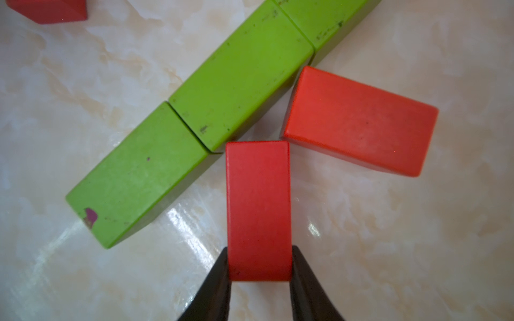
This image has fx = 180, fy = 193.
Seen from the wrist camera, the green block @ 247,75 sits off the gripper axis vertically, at 82 millimeters up.
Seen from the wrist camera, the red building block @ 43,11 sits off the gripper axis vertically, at 110 millimeters up.
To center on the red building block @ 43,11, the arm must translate left.
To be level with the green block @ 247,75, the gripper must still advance 21 millimeters.
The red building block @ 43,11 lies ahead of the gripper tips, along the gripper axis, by 62 millimeters.
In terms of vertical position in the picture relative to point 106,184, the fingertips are further down.
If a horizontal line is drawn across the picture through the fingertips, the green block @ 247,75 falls above it.
